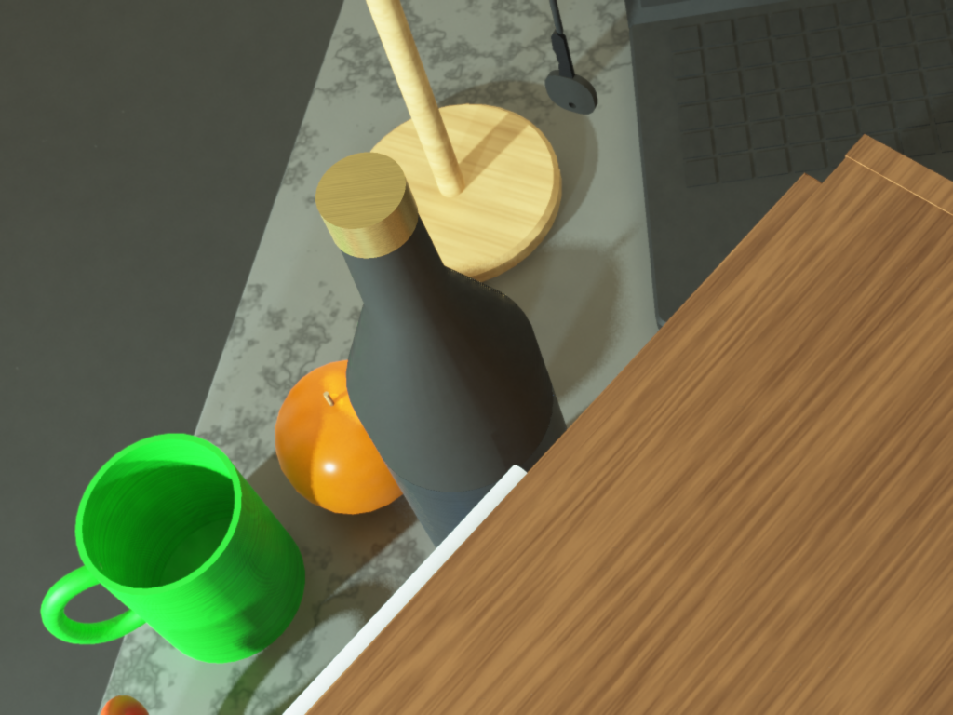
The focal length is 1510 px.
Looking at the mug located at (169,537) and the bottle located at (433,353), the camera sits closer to the bottle.
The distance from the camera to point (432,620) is 39.6 cm.
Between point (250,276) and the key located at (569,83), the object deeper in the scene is point (250,276).
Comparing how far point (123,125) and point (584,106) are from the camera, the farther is point (123,125).
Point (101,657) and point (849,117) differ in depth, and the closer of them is point (849,117).
